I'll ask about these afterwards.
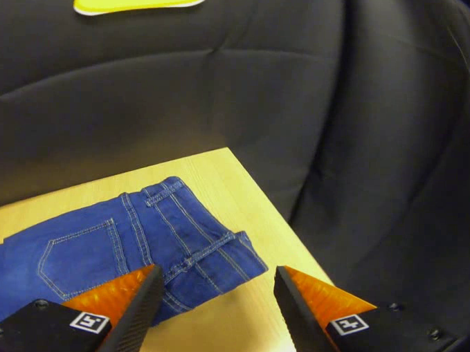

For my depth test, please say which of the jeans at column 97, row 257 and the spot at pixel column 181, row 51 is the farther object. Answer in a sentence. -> Of the jeans at column 97, row 257 and the spot at pixel column 181, row 51, the one farther from the camera is the spot at pixel column 181, row 51.
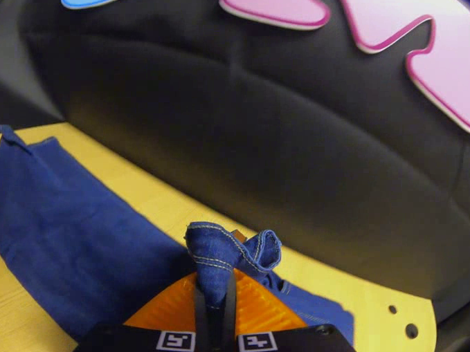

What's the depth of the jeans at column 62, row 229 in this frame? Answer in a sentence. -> The jeans at column 62, row 229 have a depth from the camera of 16.5 cm.
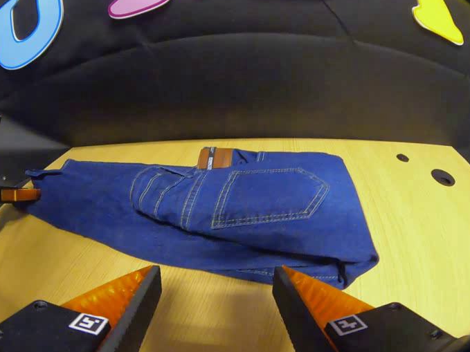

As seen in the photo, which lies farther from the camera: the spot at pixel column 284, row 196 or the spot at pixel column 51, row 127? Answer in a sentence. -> Comparing how far the spot at pixel column 284, row 196 and the spot at pixel column 51, row 127 are from the camera, the farther is the spot at pixel column 51, row 127.
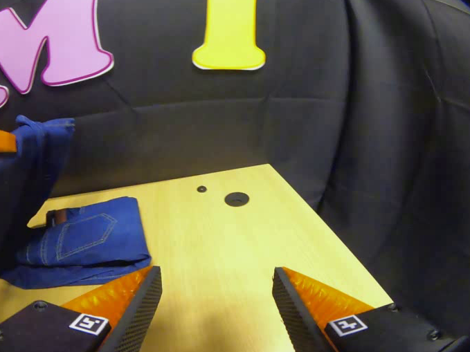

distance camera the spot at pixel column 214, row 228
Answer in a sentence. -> Along the camera's viewing axis, the spot at pixel column 214, row 228 is 39.3 cm out.
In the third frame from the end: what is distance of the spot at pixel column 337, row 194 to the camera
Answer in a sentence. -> The photo places the spot at pixel column 337, row 194 at a depth of 26.3 cm.
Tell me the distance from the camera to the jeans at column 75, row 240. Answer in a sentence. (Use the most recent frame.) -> The range from the camera to the jeans at column 75, row 240 is 30.5 cm.
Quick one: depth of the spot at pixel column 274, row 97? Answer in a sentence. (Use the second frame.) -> Relative to the camera, the spot at pixel column 274, row 97 sits at a depth of 23.7 cm.
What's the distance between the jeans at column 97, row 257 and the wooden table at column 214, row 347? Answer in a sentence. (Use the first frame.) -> The Euclidean distance from the jeans at column 97, row 257 to the wooden table at column 214, row 347 measures 16.9 cm.
